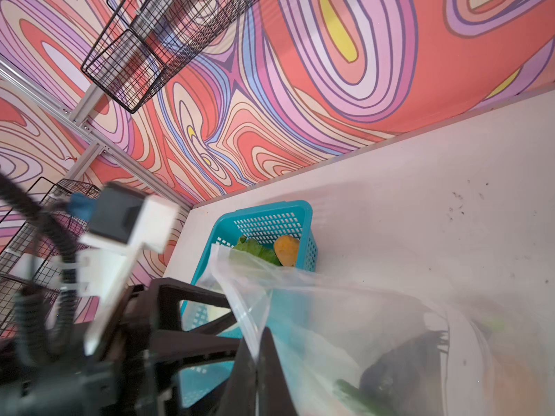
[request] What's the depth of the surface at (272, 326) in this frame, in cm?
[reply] Roughly 11.7 cm.
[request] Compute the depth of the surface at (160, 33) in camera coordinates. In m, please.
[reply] Roughly 0.450 m from the viewpoint.
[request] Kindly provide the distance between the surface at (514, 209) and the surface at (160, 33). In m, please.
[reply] They're about 0.660 m apart.
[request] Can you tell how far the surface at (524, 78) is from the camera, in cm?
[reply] Roughly 43.3 cm from the viewpoint.
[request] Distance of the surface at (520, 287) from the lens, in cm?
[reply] About 30.3 cm from the camera.
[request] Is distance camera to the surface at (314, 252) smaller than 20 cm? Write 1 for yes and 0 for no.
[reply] 0
